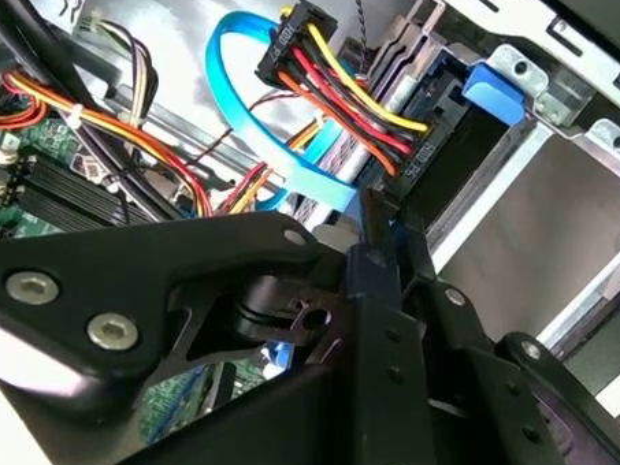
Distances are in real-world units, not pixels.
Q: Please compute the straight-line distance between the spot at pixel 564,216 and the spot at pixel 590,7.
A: 11.9 cm
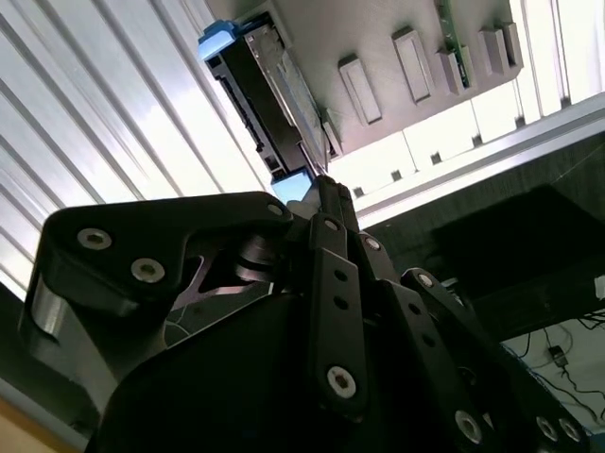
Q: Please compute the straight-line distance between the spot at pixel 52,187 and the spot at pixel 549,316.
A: 119.0 cm
